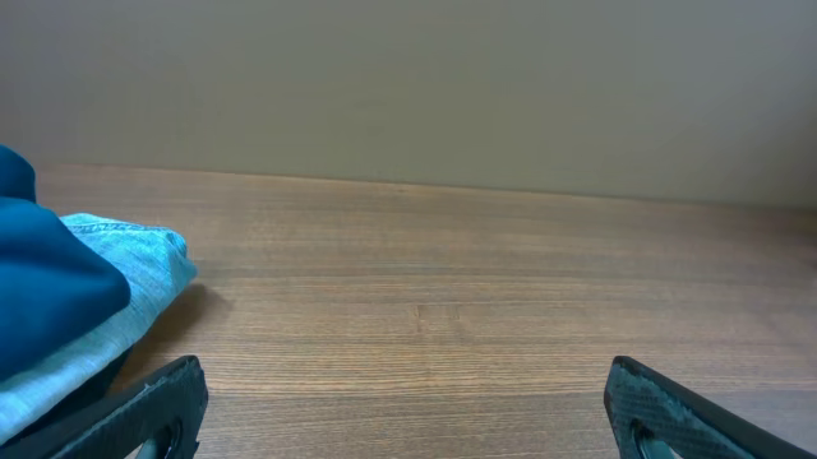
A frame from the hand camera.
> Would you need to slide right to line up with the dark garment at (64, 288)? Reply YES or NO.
NO
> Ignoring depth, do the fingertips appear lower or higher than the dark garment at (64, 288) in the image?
In the image, the fingertips appear lower than the dark garment at (64, 288).
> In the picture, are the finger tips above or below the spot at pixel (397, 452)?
The finger tips appear above the spot at pixel (397, 452) in the picture.
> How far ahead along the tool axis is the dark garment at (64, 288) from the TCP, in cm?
11.7cm along the approach axis.
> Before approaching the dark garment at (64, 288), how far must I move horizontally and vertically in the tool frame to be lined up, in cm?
It's 18.9cm left and 5.6cm down.
